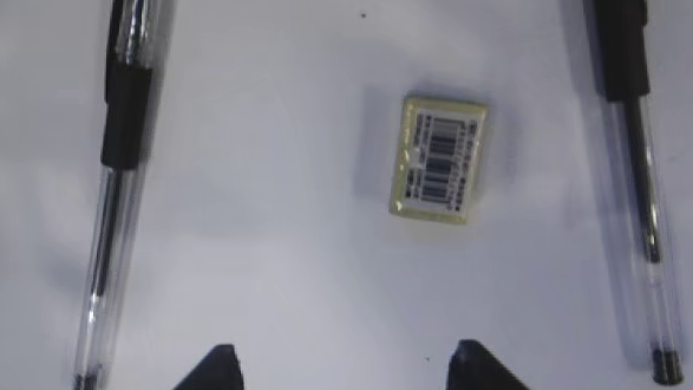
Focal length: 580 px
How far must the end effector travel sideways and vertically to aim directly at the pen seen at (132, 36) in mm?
The offset is 56 mm left and 57 mm up.
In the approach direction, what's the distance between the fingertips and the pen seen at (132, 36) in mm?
The pen seen at (132, 36): 71 mm.
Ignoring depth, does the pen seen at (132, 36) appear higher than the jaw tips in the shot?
Yes.
